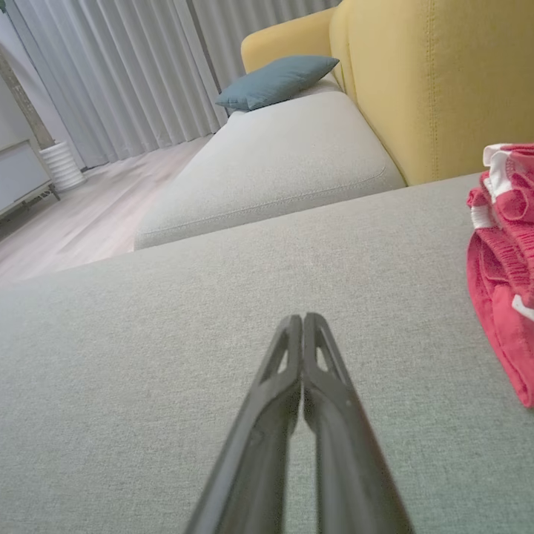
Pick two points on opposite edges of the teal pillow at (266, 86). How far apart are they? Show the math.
True span ≈ 51.9 cm
Edges: (226, 107), (326, 57)
Span in pixels = sqrt((326 - 226)^2 + (107 - 57)^2) = 112 px
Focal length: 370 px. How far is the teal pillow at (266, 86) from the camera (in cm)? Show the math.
Distance from the camera = focal length * true span / span in pixels = 370 * 51.9 / 112 = 171.5 cm
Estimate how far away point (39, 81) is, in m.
3.393
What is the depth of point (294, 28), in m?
2.471
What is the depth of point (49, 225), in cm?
235.9
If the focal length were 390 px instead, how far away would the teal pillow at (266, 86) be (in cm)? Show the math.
Distance from the camera = focal length * true span / span in pixels = 390 * 51.9 / 112 = 180.7 cm
